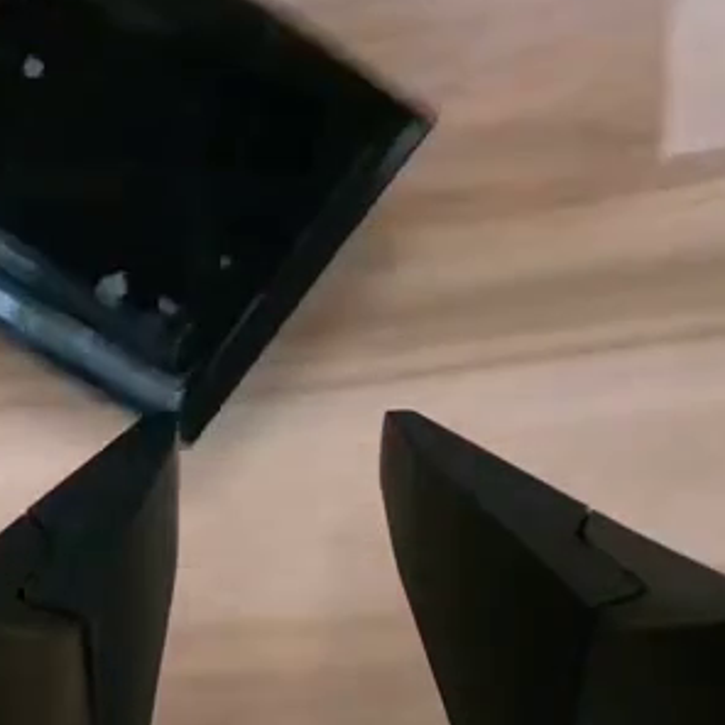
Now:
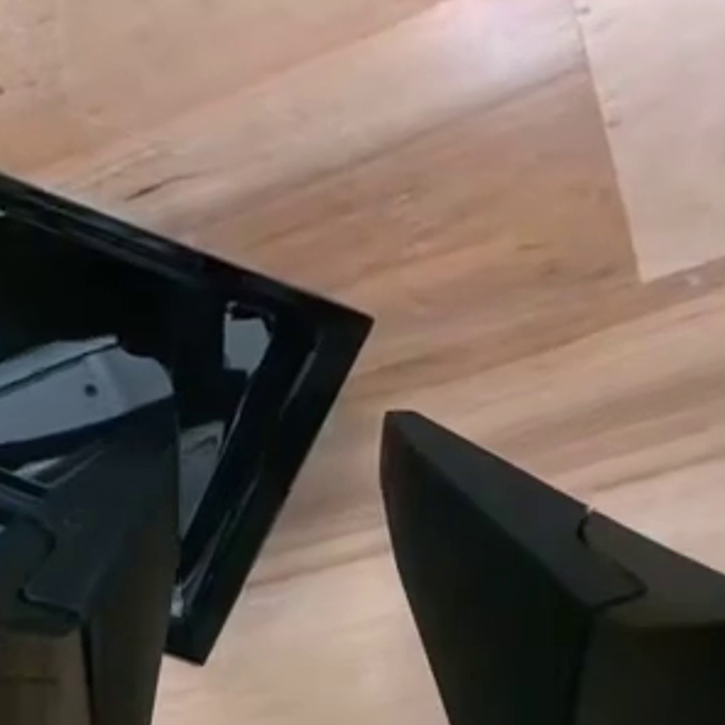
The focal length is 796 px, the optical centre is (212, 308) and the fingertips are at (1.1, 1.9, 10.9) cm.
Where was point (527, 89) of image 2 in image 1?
out of view
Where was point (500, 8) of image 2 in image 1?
out of view
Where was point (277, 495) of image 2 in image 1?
[285, 308]
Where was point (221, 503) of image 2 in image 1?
[229, 303]
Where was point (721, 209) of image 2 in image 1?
out of view
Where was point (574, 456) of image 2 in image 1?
[568, 315]
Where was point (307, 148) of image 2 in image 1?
out of view
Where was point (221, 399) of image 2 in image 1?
[253, 197]
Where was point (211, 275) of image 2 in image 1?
[286, 63]
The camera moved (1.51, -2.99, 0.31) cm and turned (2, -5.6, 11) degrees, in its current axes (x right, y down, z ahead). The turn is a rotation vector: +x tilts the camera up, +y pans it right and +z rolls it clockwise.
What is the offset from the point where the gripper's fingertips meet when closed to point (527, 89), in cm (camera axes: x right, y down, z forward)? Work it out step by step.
Same point in image 1: out of view, so can't triangulate
Estimated depth: about 10.5 cm
Right of the camera = (x - centre x) * depth / focal length = (527 - 212) * 10.5 / 796 = 4.2 cm
Down from the camera = (y - centre y) * depth / focal length = (89 - 308) * 10.5 / 796 = -2.9 cm
From the fingertips = (right, down, depth) - fingertips = (4.2, -2.9, 10.5) - (1.1, 1.9, 10.9) = (3.1, -4.8, -0.4) cm
Would the fingertips close on that exact spot? no
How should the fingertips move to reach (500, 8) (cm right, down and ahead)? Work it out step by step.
Same point in image 1: out of view, so can't triangulate
Estimated depth: about 10.2 cm
Right of the camera = (x - centre x) * depth / focal length = (500 - 212) * 10.2 / 796 = 3.7 cm
Down from the camera = (y - centre y) * depth / focal length = (8 - 308) * 10.2 / 796 = -3.8 cm
From the fingertips = (right, down, depth) - fingertips = (3.7, -3.8, 10.2) - (1.1, 1.9, 10.9) = (2.6, -5.7, -0.7) cm
Would the fingertips close on that exact spot? no
